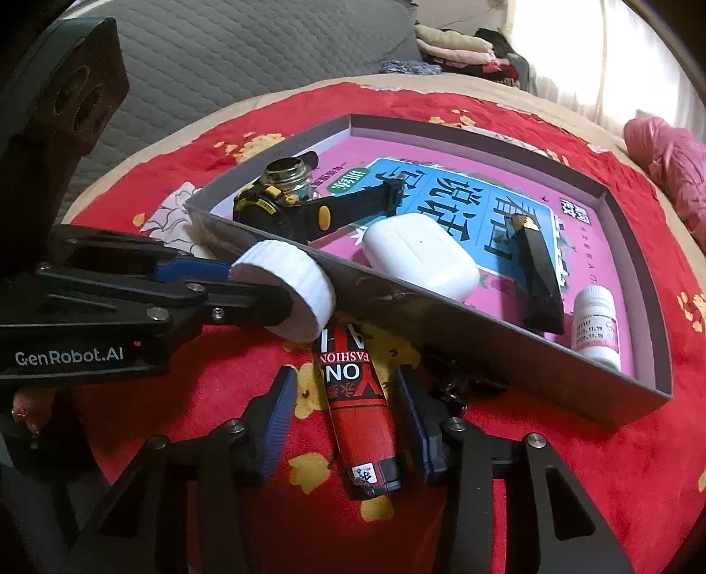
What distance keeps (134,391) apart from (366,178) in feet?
0.729

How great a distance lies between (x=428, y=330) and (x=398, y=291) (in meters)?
0.022

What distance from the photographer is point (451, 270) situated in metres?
0.110

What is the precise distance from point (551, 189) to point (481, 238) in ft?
0.472

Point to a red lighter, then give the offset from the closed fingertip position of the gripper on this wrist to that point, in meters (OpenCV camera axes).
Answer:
(361, 397), offset (0.004, 0.000, -0.028)

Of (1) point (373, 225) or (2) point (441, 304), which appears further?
(1) point (373, 225)

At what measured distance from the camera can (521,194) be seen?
0.189 metres

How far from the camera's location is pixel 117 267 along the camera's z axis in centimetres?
9.6

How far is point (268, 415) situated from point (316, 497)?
0.038 meters

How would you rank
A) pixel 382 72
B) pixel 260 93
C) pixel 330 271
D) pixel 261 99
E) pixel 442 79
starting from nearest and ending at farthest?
pixel 330 271, pixel 261 99, pixel 260 93, pixel 442 79, pixel 382 72

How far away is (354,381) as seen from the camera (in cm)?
10.6

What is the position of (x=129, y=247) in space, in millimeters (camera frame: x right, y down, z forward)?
(-104, -26, 97)

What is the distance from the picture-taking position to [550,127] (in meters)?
0.370

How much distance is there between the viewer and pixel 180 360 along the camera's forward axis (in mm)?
118

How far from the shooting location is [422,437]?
74 millimetres

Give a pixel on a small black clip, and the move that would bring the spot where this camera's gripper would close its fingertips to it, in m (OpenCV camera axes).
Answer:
(459, 384), offset (0.045, -0.003, -0.027)

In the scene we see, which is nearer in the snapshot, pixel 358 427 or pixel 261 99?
pixel 358 427

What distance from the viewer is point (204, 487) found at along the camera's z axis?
0.048 meters

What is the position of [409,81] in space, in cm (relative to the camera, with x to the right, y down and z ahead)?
(20.7, -75.2, 67.9)
